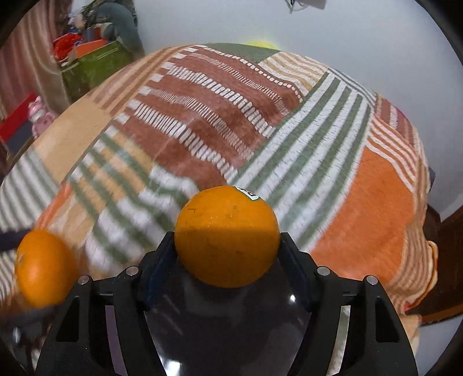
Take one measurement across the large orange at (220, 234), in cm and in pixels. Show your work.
Actual size ≈ 5.5 cm
Edge pixels: (176, 223), (277, 250)
Apparent size = √((277 - 176)² + (250 - 223)²) = 105 px
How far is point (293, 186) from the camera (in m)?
0.159
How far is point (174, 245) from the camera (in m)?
0.092
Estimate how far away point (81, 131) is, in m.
0.178
